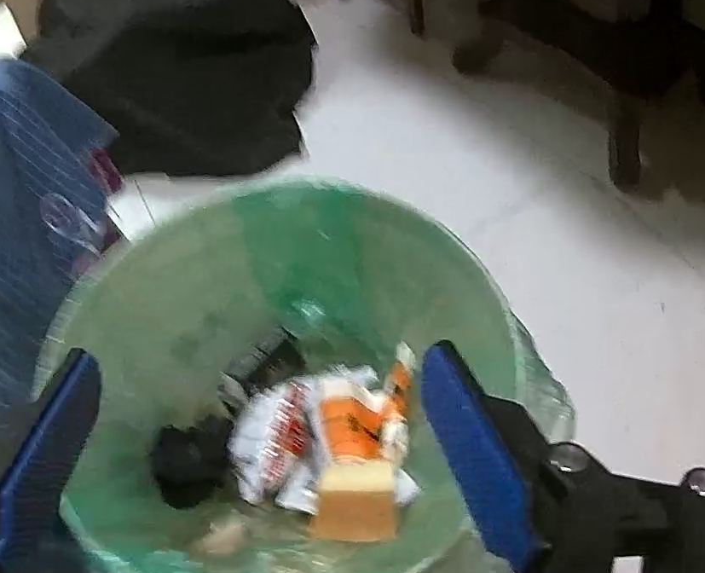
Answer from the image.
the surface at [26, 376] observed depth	274 mm
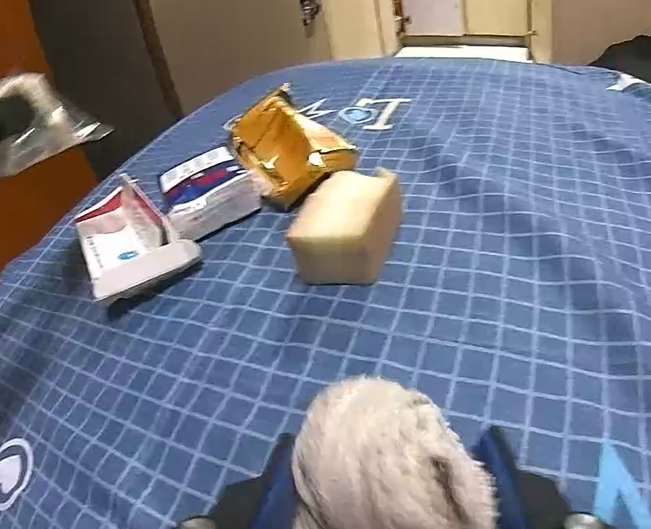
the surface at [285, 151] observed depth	239 mm
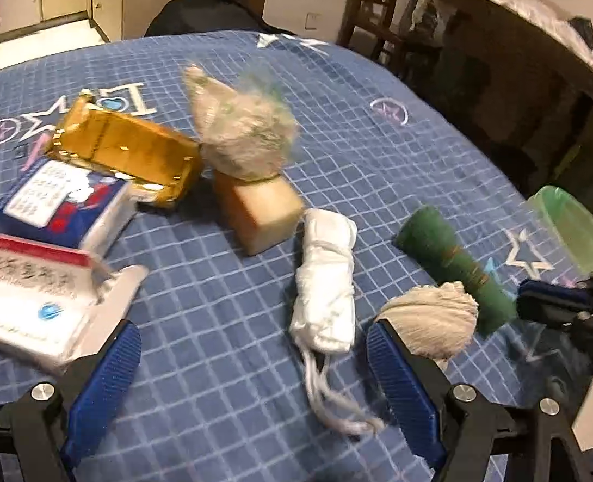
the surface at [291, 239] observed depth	208 mm
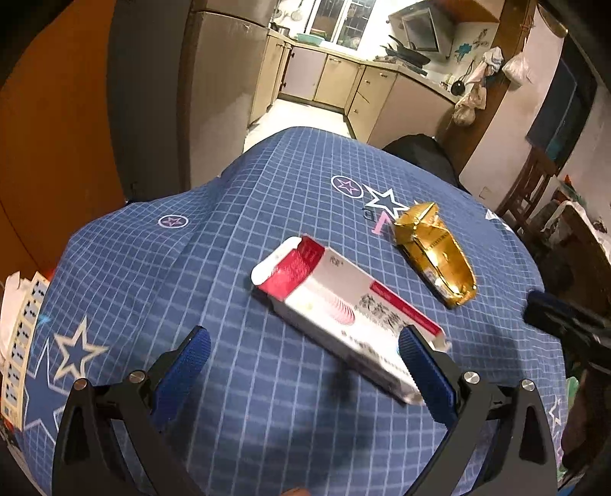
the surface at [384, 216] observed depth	265 mm
